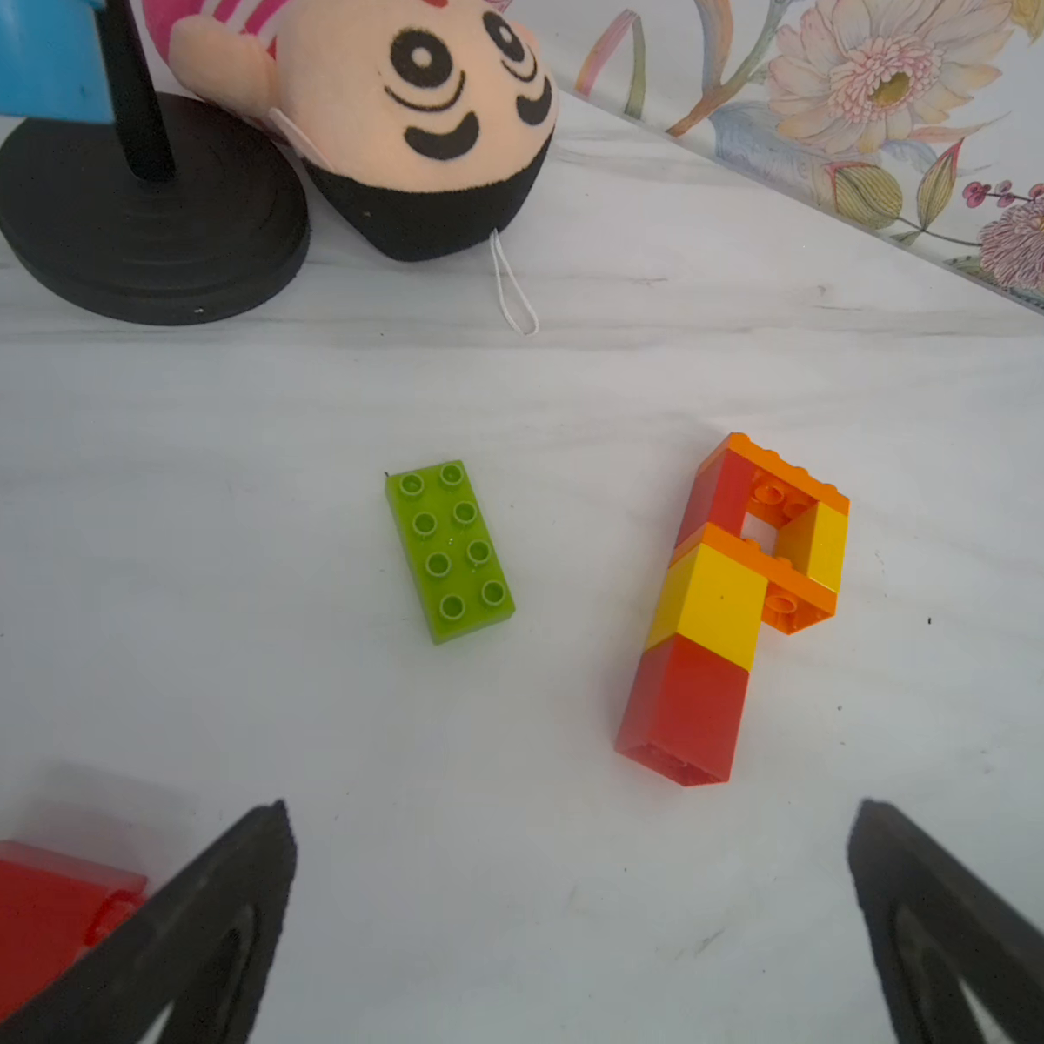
From the image, the width of the lime green lego brick @ (463, 589) is estimated at 3.1 cm.
At full length, the lime green lego brick @ (463, 589) measures close to 6.4 cm.
